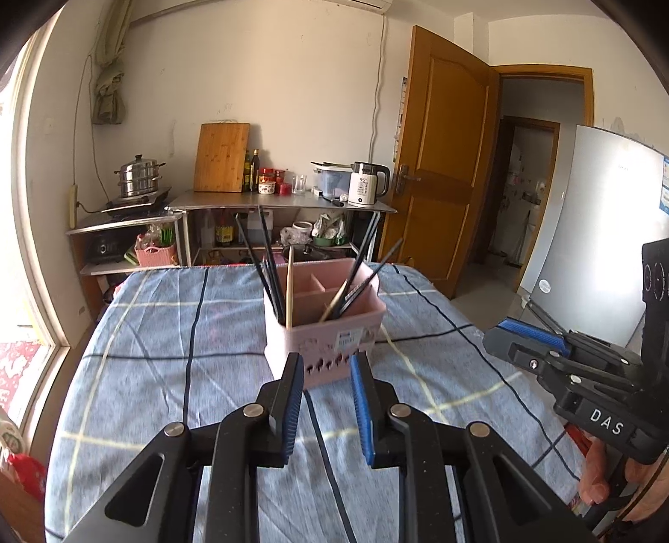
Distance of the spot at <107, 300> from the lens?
112.3 cm.
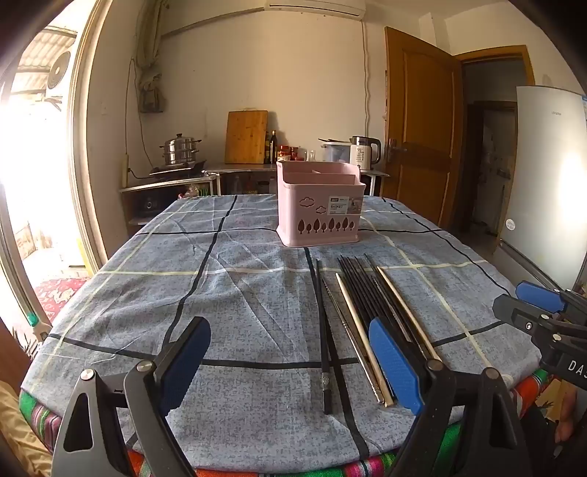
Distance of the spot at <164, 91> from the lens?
127.2 cm.
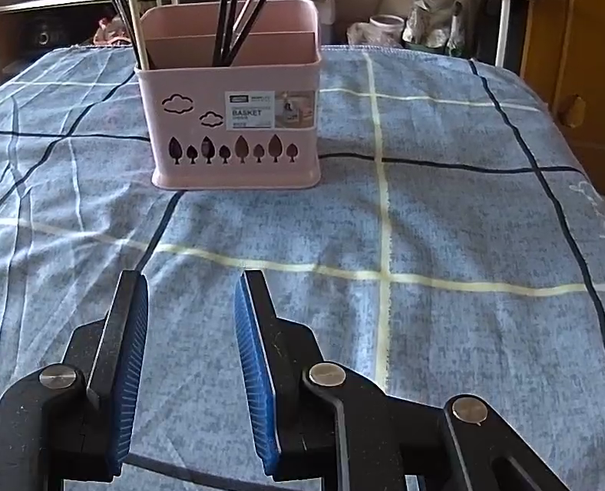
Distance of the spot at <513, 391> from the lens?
25.0 cm.
